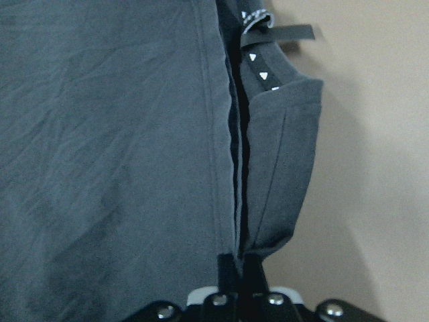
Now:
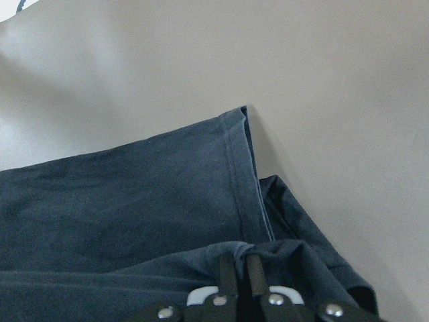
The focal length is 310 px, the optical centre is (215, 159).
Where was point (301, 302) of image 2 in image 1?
on the gripper
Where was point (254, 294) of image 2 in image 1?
on the gripper
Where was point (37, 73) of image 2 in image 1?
out of view
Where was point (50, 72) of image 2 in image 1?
out of view
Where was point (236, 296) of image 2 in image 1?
on the gripper
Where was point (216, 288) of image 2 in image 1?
on the gripper
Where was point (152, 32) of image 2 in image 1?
out of view
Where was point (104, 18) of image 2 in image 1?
out of view
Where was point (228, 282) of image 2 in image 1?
on the gripper
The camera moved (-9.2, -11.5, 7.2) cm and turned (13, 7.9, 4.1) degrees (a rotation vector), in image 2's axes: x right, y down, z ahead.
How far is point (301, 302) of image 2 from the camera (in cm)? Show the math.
Same point in image 1: it moves with the camera, so can't triangulate
Estimated depth ≈ 10.8 cm
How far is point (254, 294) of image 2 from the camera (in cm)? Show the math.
Same point in image 1: it moves with the camera, so can't triangulate
Estimated depth ≈ 11.3 cm
